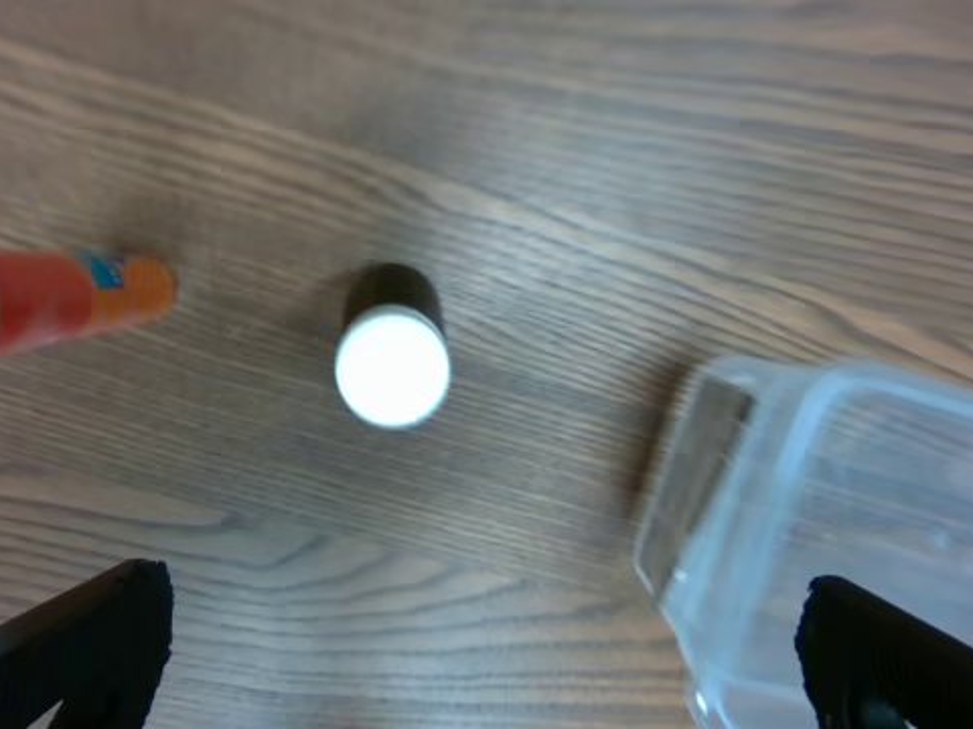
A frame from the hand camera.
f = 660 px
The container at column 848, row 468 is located 0.275 metres from the end effector's fingertips.
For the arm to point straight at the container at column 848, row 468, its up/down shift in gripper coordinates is 0.107 metres down.
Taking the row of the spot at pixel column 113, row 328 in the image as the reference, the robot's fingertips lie below it.
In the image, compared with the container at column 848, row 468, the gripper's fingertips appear lower.
